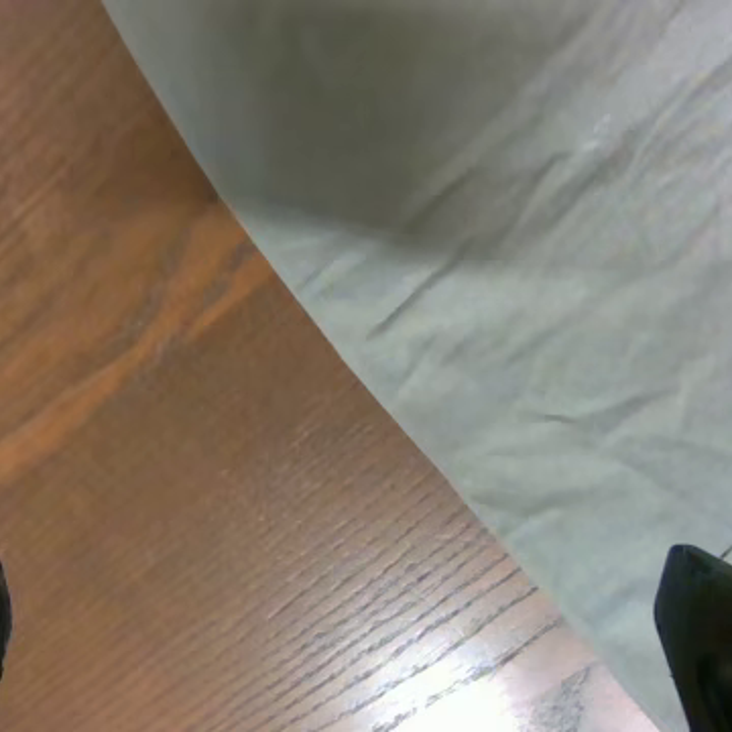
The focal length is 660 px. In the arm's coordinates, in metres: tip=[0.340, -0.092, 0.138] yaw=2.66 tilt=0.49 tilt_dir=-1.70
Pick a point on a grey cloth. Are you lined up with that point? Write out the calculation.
Grey cloth: pixel (611, 212)
Where the gripper would land: (402, 470)
Error right in the picture ≈ 0.068 m
Error up in the picture ≈ 0.086 m
Picture right, in the arm's axes = (cos(yaw), sin(yaw)) = (cos(2.66), sin(2.66)) = (-0.886, 0.463)
Picture up, in the arm's axes = (-sin(yaw), cos(yaw)) = (-0.463, -0.886)
Move = error right × picture right + error up × picture up = 0.068 × (-0.886, 0.463) + 0.086 × (-0.463, -0.886) = (-0.100, -0.045) m
Goal = tip + move = (0.340, -0.092) + (-0.100, -0.045) = (0.240, -0.137) m
Length of the move = √((-0.100)² + (-0.045)²) = 0.110 m
Lined up (within 0.02 m)? 0.110 ≥ 0.02, so no
